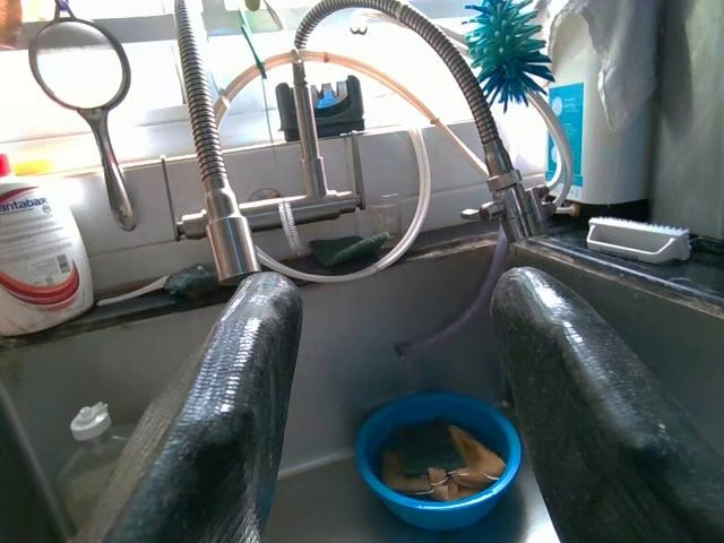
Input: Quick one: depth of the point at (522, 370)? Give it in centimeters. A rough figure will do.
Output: about 9 cm
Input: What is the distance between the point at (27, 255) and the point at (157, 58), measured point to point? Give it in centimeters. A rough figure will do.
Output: about 25 cm
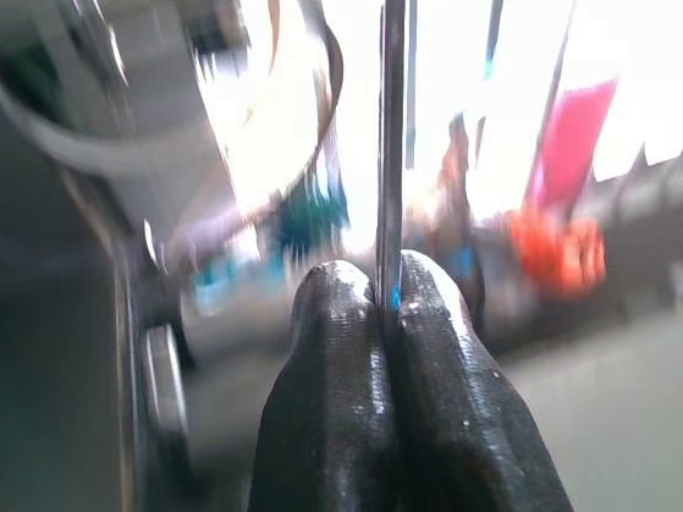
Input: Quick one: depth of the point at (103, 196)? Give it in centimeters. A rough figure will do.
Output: about 47 cm
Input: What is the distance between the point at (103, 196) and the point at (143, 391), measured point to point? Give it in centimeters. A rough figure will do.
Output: about 19 cm
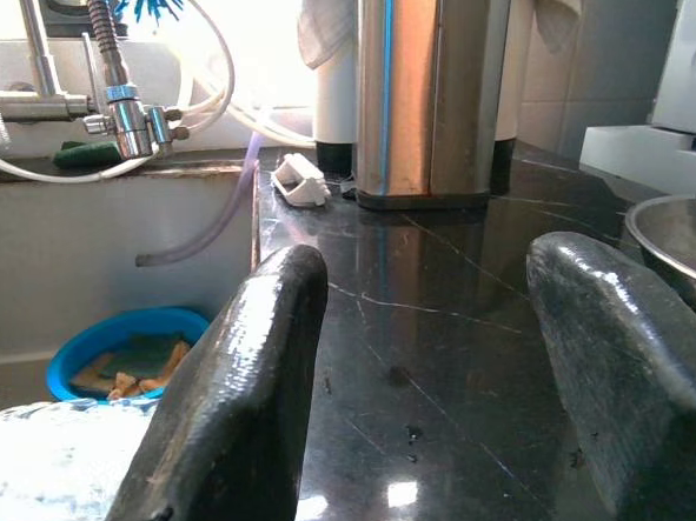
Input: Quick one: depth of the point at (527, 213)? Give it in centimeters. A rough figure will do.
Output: about 35 cm
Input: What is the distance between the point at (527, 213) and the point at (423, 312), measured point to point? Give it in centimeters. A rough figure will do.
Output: about 17 cm
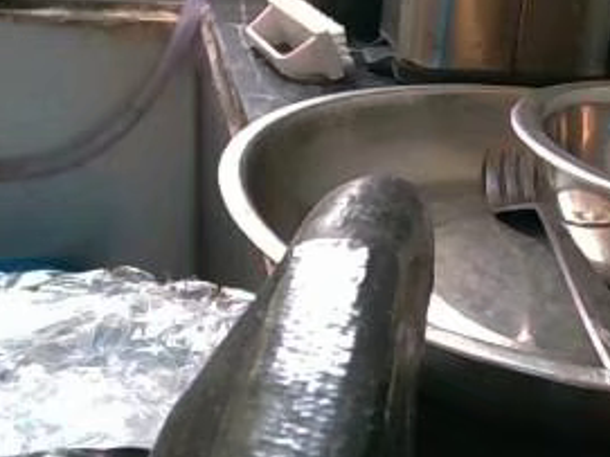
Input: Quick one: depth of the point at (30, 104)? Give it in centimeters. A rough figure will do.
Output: about 57 cm
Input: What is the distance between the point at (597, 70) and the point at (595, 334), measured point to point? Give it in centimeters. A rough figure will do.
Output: about 25 cm
